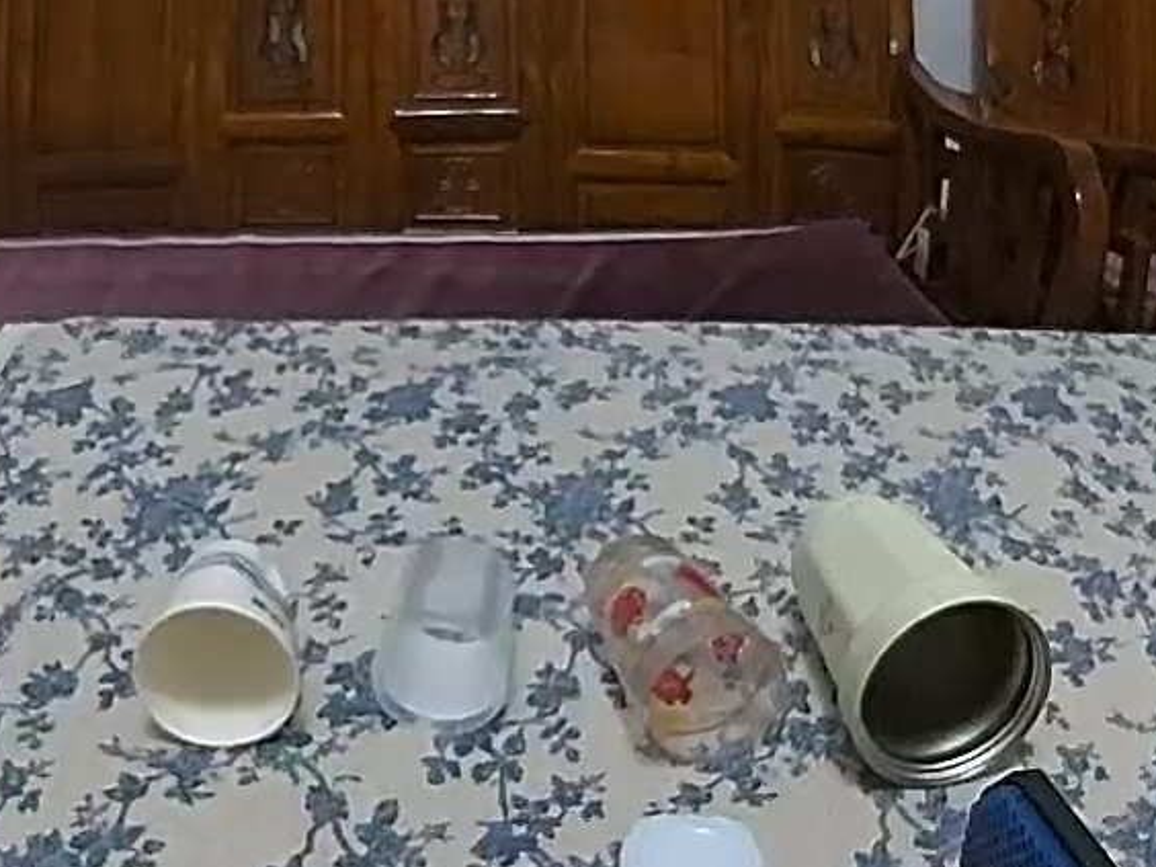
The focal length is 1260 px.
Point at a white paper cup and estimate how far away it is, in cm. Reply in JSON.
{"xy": [218, 669], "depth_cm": 52.2}
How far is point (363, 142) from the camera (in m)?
1.575
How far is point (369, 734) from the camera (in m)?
0.540
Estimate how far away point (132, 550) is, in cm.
67.4
